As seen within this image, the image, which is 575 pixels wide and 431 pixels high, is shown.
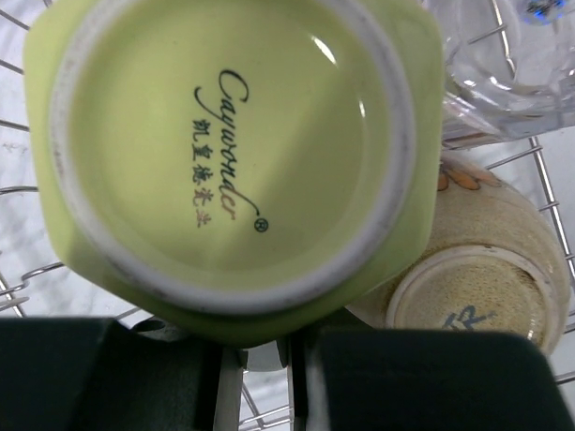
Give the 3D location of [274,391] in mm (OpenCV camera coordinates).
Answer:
(-1, 15, 31)

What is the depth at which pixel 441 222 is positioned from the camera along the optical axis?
5.17 inches

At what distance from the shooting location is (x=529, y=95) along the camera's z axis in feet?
0.307

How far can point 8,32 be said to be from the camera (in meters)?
0.208

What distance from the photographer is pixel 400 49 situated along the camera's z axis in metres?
0.058

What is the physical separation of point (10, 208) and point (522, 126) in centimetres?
27.7

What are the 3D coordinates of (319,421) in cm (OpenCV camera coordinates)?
(0.3, 1.6, 2.9)

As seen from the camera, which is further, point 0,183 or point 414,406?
point 0,183

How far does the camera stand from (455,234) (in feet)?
0.422

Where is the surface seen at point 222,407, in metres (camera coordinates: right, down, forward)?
(-0.010, 0.031, 0.058)

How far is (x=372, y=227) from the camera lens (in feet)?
0.180

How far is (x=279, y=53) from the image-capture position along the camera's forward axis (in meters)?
0.051

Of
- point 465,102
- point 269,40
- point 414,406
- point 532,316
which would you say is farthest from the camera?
point 532,316

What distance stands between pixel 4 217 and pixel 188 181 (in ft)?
0.815

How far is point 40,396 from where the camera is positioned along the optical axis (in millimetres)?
30

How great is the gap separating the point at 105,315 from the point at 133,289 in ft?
0.740

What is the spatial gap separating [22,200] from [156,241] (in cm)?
23.2

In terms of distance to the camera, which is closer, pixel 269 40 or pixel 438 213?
pixel 269 40

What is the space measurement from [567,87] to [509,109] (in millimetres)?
15

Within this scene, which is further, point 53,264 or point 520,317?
point 53,264

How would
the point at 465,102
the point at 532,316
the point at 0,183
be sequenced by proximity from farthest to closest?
the point at 0,183 → the point at 532,316 → the point at 465,102

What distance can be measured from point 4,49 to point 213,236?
242mm

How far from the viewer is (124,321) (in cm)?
24.6
